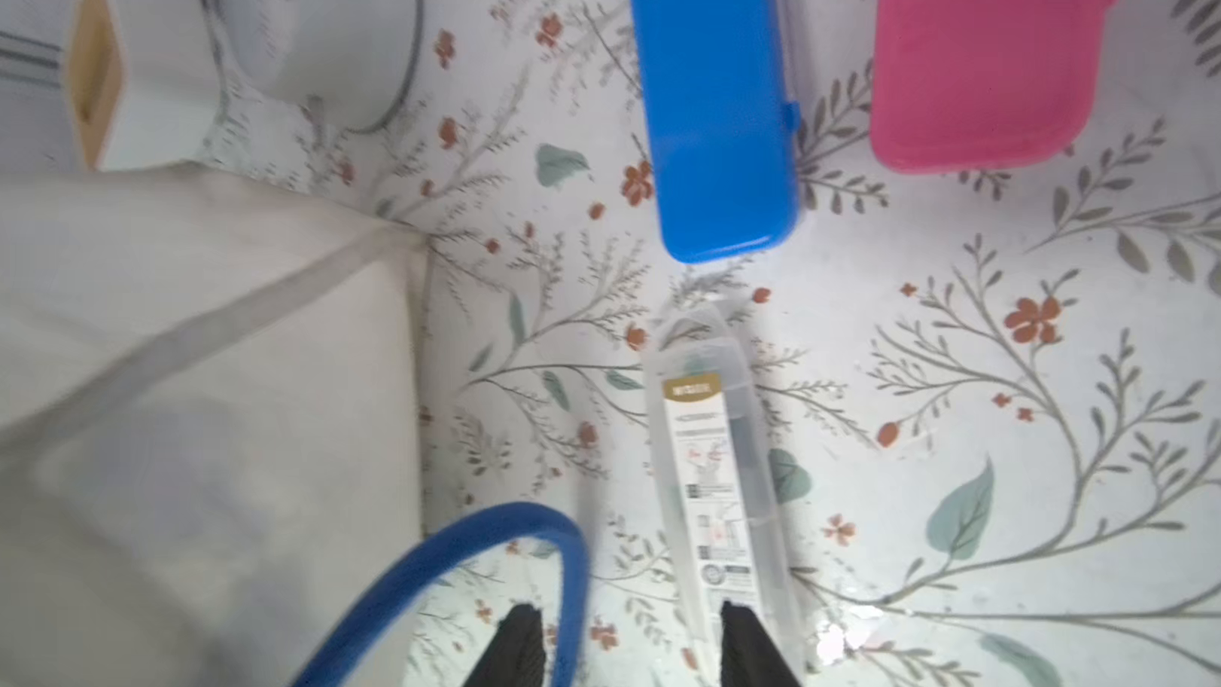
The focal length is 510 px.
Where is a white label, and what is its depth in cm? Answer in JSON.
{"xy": [712, 472], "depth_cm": 18.8}
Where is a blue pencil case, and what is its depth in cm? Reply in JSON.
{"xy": [719, 80], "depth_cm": 17.5}
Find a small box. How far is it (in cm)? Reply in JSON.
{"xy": [134, 56], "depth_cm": 38.0}
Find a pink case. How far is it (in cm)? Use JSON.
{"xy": [994, 39], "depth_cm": 13.3}
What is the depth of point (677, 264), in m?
0.21
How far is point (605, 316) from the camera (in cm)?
23.1
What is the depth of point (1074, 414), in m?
0.14
